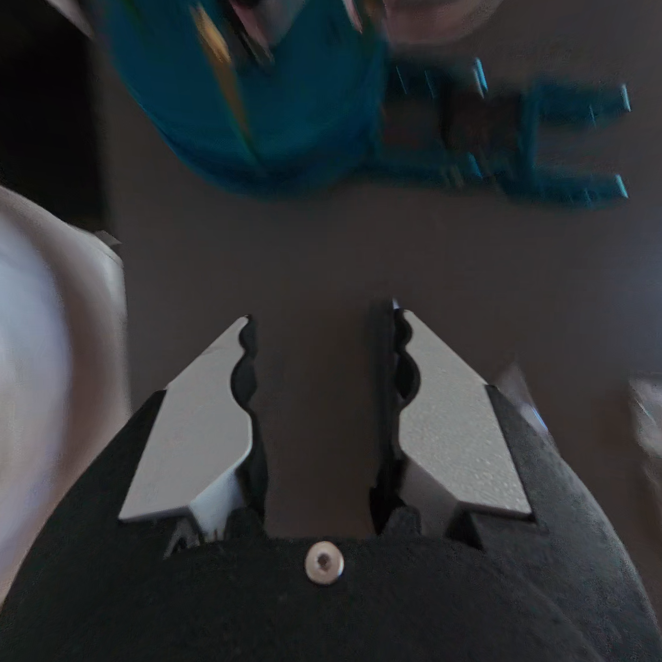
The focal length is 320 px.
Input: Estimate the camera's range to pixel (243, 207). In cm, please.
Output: About 19.7 cm.
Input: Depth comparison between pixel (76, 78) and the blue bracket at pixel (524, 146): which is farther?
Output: Farther: pixel (76, 78)
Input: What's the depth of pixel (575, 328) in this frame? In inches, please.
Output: The depth is 8.0 in.
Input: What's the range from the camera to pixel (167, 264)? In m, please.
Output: Looks like 0.191 m.
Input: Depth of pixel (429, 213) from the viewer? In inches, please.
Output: 8.0 in, roughly.
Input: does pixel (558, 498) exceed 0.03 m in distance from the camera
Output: Yes.
